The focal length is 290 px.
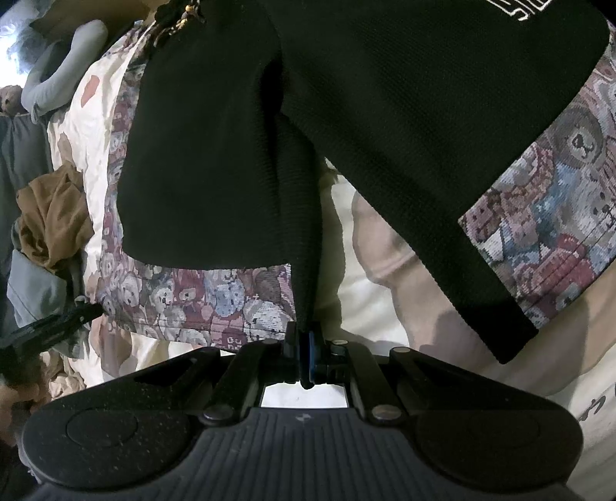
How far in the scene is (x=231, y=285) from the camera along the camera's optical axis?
0.197 meters

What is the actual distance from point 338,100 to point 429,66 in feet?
0.200

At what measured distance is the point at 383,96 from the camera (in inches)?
5.50

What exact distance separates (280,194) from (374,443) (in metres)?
0.149

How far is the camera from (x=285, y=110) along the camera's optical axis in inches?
6.29

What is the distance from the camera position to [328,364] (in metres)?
0.098

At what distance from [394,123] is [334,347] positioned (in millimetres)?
119

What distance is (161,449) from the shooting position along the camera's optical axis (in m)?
0.041

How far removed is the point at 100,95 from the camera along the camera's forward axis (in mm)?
379

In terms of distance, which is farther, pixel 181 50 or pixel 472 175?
pixel 181 50

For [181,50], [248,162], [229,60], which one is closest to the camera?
[248,162]

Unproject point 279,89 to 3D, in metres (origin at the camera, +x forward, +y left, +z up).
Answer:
(0.172, 0.018, 0.120)

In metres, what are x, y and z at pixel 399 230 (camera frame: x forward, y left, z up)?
(0.139, -0.047, 0.017)

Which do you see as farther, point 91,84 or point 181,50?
point 91,84

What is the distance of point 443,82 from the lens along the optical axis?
0.124 meters

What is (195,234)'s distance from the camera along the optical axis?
0.698 feet

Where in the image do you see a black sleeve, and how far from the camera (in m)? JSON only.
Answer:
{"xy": [423, 192], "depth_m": 0.135}

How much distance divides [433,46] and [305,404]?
0.247 meters
